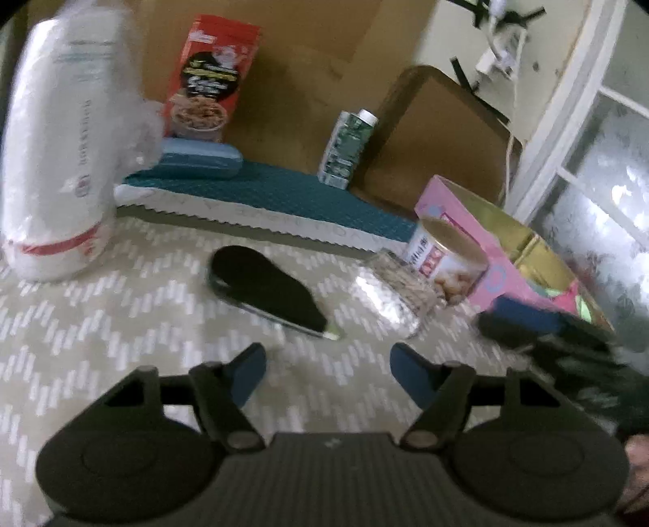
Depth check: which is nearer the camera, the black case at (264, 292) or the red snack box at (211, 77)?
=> The black case.
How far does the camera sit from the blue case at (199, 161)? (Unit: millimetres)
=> 281 mm.
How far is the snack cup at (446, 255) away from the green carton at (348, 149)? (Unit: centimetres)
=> 25.5 cm.
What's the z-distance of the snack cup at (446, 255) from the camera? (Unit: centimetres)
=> 26.1 cm.
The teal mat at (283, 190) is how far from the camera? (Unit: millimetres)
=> 361 mm.
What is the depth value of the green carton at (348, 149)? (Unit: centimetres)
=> 42.9 cm.
